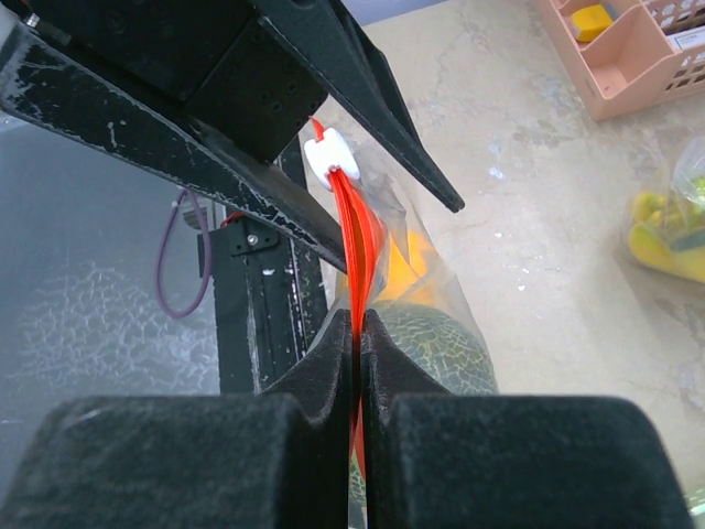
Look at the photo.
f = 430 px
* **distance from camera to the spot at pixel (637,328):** 466 mm
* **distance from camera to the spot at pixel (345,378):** 86 mm
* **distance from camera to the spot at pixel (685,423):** 428 mm
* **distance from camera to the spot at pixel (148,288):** 589 mm
